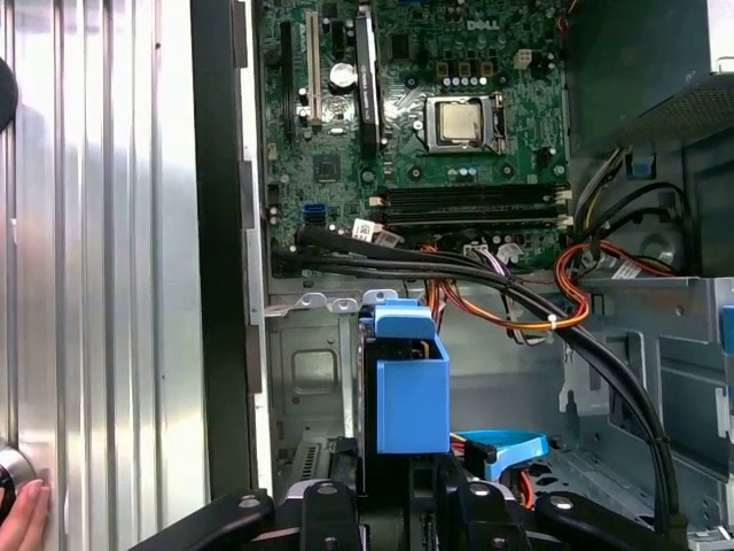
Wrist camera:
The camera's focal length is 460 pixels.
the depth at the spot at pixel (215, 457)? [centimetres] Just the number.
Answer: 20.1
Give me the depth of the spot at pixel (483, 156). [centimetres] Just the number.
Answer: 36.7
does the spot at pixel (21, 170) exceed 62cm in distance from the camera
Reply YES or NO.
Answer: NO
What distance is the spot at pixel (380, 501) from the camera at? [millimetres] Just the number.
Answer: 133
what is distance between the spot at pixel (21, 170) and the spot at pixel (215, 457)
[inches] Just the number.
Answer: 12.7
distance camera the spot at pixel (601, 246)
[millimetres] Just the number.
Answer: 330
